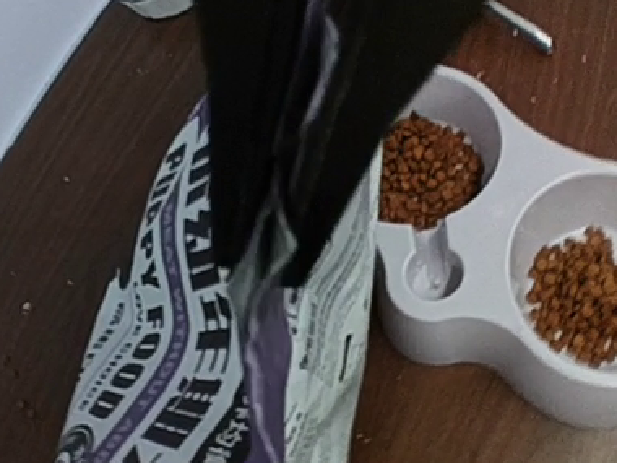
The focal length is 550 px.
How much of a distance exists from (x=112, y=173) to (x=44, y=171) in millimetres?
104

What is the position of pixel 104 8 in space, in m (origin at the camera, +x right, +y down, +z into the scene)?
(-0.267, -0.300, 0.654)

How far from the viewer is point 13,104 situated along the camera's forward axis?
0.603m

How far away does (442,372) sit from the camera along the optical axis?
0.331m

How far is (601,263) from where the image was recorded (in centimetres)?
31.5

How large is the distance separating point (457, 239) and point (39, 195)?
1.402 feet

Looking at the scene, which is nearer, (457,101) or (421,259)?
(421,259)

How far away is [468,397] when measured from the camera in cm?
31.9

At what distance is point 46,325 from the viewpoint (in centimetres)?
44.4

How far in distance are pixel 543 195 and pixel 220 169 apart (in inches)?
10.93

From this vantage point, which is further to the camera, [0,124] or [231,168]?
[0,124]

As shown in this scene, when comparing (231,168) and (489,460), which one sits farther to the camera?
(489,460)

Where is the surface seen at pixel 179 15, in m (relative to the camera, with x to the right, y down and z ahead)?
(-0.146, -0.251, 0.588)

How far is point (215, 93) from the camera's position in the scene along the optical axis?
7.6cm

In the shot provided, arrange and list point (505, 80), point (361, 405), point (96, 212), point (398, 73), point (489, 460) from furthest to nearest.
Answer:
1. point (96, 212)
2. point (505, 80)
3. point (361, 405)
4. point (489, 460)
5. point (398, 73)

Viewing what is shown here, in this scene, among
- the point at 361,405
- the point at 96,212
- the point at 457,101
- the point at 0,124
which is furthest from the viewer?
the point at 0,124

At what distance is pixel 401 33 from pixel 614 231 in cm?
32.3

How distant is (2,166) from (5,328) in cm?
21.9

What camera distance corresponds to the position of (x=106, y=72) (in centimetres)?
58.3

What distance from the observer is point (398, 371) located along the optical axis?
34.0 cm

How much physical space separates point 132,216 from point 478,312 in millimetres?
312

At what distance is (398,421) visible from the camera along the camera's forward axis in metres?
0.325

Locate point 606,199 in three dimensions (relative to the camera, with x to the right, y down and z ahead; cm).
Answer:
(19.0, -2.1, 31.5)
